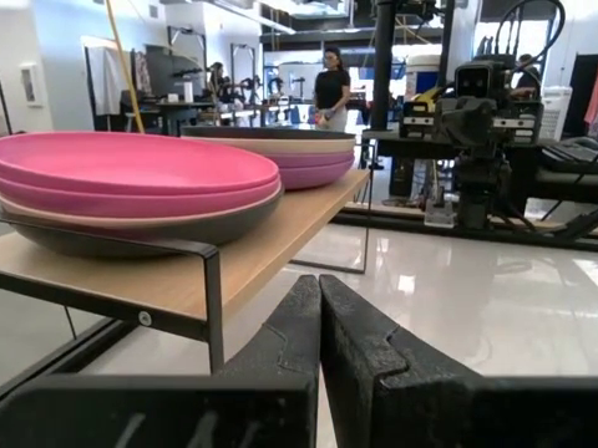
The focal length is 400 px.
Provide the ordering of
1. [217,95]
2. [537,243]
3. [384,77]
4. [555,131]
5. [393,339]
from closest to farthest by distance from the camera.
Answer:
[393,339]
[537,243]
[384,77]
[555,131]
[217,95]

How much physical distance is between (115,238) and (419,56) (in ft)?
3.842

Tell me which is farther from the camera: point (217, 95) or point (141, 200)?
point (217, 95)

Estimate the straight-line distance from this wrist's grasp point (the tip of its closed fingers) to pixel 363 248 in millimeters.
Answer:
571

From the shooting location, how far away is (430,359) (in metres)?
0.062

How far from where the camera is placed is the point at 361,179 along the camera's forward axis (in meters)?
0.493

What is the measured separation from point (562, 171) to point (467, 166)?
16.46 inches

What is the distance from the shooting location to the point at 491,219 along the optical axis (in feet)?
2.483

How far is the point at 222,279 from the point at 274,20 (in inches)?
204.42

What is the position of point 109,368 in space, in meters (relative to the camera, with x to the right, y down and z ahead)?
(-0.177, 0.135, 0.362)

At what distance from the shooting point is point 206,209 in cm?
23.2

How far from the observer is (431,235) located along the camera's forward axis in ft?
2.442

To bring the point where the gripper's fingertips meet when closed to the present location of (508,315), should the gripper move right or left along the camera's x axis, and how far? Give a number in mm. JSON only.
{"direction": "right", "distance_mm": 242}

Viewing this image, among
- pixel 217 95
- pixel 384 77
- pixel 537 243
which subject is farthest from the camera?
pixel 217 95

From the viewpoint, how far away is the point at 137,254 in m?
0.230

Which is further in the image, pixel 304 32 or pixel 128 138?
pixel 304 32

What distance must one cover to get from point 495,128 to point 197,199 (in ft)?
1.588

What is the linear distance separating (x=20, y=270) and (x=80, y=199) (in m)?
0.066

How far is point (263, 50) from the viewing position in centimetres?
477.0

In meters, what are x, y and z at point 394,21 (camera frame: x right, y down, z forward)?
(0.250, -0.536, 1.080)

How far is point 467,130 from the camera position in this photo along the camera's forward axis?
54.8 centimetres

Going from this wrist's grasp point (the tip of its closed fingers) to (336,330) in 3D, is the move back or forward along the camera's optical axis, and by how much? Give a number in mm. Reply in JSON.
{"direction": "back", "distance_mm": 33}

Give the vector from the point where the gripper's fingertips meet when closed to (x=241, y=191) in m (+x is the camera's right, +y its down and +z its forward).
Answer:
(-0.040, -0.040, 0.136)

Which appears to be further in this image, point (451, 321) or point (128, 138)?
point (451, 321)

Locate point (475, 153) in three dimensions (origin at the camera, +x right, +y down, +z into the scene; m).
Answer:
(0.290, -0.116, 0.680)

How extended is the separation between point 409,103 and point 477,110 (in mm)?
634

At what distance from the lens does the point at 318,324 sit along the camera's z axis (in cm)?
7.9
